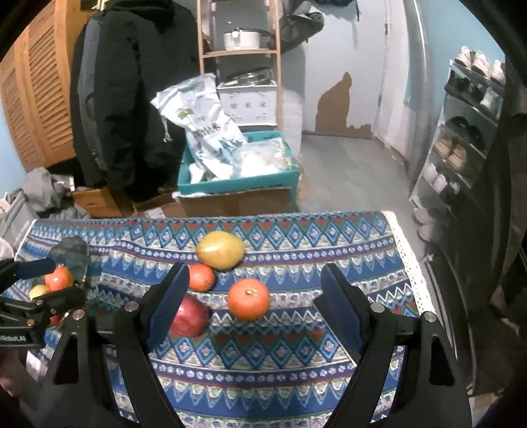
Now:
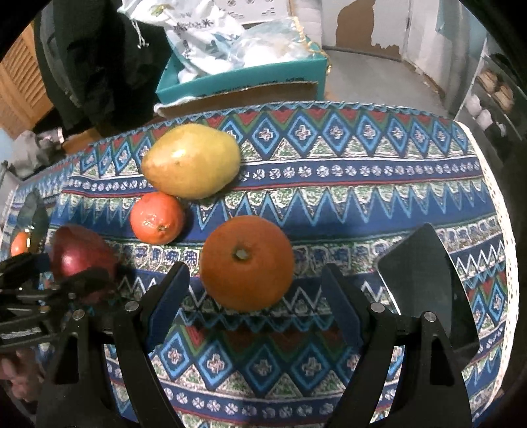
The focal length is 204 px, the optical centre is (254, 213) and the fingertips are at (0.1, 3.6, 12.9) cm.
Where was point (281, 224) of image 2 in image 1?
[264, 283]
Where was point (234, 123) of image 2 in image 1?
[239, 228]
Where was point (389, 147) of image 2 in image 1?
[325, 240]
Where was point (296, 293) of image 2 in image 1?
[271, 315]
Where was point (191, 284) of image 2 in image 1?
[216, 312]
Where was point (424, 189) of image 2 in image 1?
[347, 261]
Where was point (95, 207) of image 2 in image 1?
[146, 266]
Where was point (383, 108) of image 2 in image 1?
[326, 215]
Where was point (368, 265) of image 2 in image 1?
[309, 302]
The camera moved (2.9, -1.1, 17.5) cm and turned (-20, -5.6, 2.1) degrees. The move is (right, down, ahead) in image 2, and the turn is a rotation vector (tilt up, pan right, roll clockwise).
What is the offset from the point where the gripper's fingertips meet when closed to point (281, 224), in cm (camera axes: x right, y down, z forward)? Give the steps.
Match in image 1: (264, 283)
Lens distortion: too large to triangulate
Estimated depth ≈ 16.9 cm
Right of the camera = (x - centre x) · depth / focal length = (281 - 254) · 16.9 / 204 = 2.2 cm
Down from the camera = (y - centre y) · depth / focal length = (224 - 213) · 16.9 / 204 = 0.9 cm
Offset = (right, down, depth) - fingertips = (2.2, 0.9, 16.9) - (0.1, 3.6, 12.9) = (2.1, -2.7, 4.0) cm
Between the fingers? no
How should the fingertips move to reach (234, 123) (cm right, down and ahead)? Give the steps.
Match in image 1: (239, 228)
Lens distortion: too large to triangulate
Estimated depth ≈ 19.7 cm
Right of the camera ≈ -2.1 cm
Down from the camera ≈ -9.3 cm
Offset = (right, down, depth) - fingertips = (-2.1, -9.3, 19.7) - (0.1, 3.6, 12.9) = (-2.2, -12.9, 6.8) cm
Between the fingers? no
